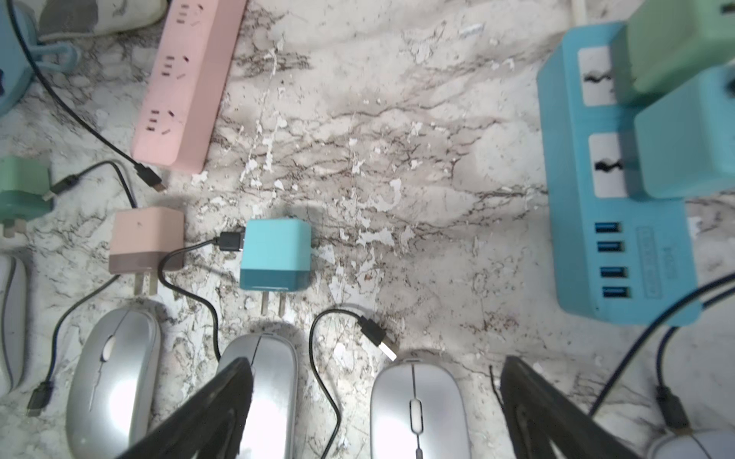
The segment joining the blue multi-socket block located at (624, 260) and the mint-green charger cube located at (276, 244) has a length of 0.197 m.
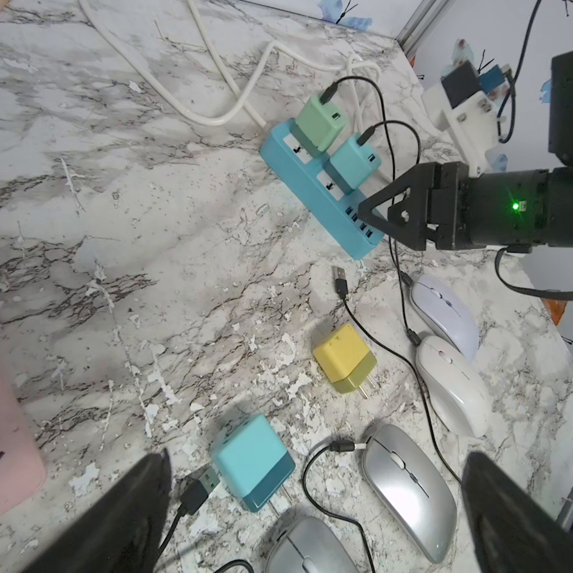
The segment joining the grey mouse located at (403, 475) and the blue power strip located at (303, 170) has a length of 0.281 m.
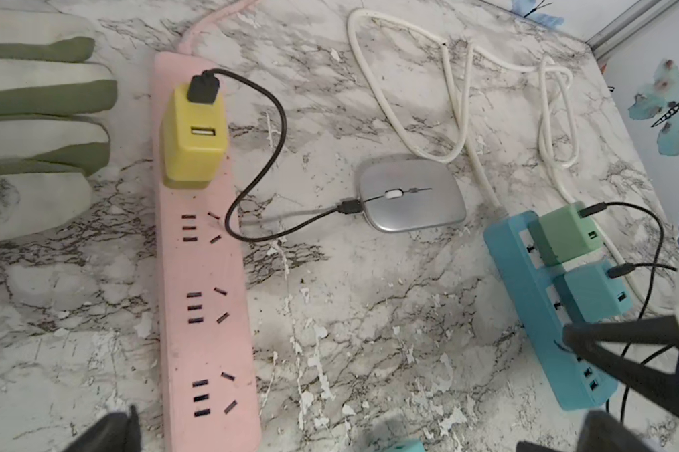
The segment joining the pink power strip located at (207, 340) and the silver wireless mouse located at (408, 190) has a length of 0.191 m.
